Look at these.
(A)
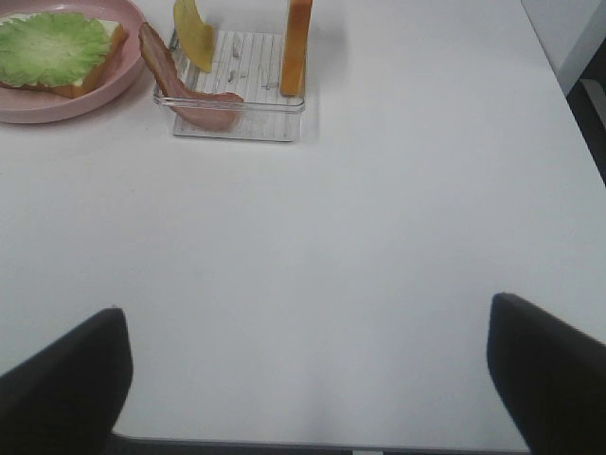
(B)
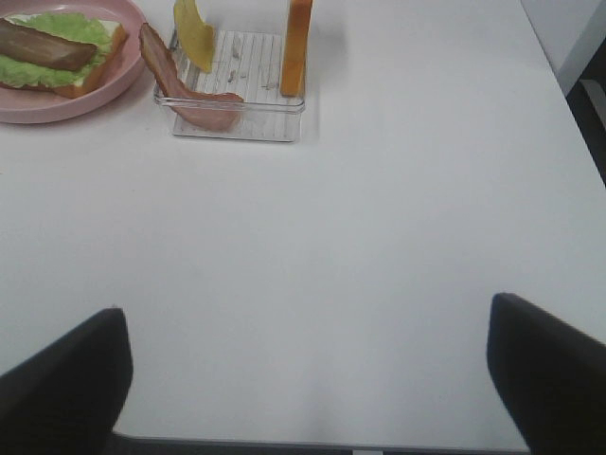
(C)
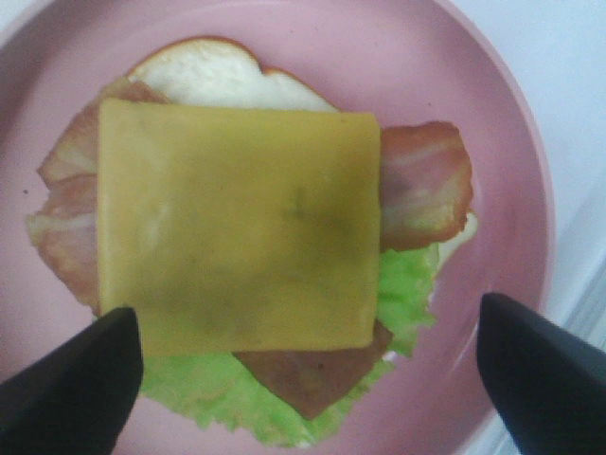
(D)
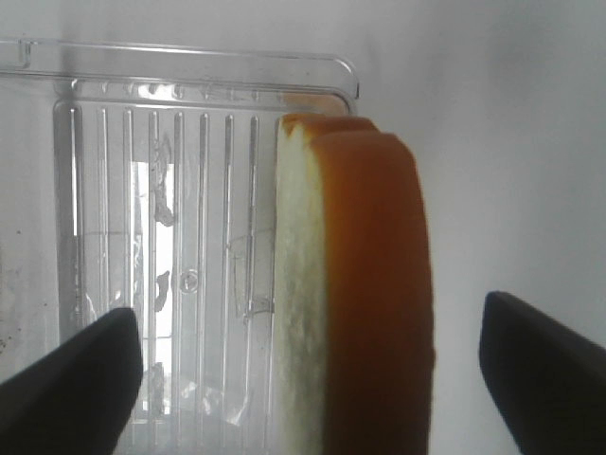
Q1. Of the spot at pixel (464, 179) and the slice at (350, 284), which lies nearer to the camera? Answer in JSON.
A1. {"result": "slice at (350, 284)"}

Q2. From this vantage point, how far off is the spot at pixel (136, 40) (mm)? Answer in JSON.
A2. {"result_mm": 206}

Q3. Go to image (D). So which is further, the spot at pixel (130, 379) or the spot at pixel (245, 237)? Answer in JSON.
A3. {"result": "spot at pixel (245, 237)"}

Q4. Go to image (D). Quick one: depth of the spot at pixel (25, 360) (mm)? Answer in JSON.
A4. {"result_mm": 227}

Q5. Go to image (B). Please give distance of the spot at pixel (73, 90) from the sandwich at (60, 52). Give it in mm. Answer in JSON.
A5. {"result_mm": 42}

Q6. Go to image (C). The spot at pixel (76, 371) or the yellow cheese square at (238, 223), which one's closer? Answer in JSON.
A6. {"result": "spot at pixel (76, 371)"}

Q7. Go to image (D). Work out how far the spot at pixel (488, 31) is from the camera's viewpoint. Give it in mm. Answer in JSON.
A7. {"result_mm": 209}

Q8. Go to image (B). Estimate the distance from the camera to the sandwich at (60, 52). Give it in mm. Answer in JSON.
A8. {"result_mm": 459}

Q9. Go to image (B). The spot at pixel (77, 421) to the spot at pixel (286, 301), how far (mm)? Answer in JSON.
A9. {"result_mm": 267}

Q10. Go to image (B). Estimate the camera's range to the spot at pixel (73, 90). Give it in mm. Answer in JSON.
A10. {"result_mm": 452}

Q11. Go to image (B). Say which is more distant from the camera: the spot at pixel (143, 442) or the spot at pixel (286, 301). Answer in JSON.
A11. {"result": "spot at pixel (286, 301)"}

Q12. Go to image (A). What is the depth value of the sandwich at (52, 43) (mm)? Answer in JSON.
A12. {"result_mm": 474}

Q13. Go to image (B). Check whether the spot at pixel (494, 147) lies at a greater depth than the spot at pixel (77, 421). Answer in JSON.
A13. {"result": true}

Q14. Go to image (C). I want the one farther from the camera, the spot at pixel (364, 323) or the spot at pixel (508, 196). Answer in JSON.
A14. {"result": "spot at pixel (508, 196)"}

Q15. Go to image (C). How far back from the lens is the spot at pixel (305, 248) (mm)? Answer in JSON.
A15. {"result_mm": 148}

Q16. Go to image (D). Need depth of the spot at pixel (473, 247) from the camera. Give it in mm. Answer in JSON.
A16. {"result_mm": 224}

